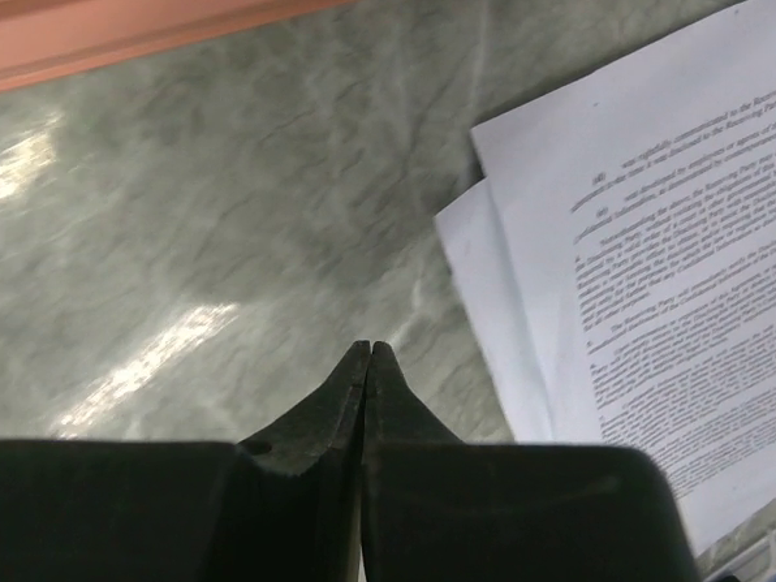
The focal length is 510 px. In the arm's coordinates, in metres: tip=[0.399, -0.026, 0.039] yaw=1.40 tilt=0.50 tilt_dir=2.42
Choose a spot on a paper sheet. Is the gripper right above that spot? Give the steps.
Paper sheet: at (643, 186)
Spot straight below the gripper: (351, 311)
Gap right in the picture ≈ 0.109 m
Gap up in the picture ≈ 0.035 m
Picture right, in the arm's axes = (cos(yaw), sin(yaw)) = (cos(1.40), sin(1.40)) = (0.170, 0.985)
Picture up, in the arm's axes = (-sin(yaw), cos(yaw)) = (-0.985, 0.170)
Move = gap right * picture right + gap up * picture up = 0.109 * (0.170, 0.985) + 0.035 * (-0.985, 0.170) = (-0.016, 0.113) m
Target = tip + move = (0.399, -0.026) + (-0.016, 0.113) = (0.383, 0.087) m
Length of the move = sqrt((-0.016)^2 + 0.113^2) = 0.114 m
Lined up (within 0.02 m)? 0.114 >= 0.02, so no
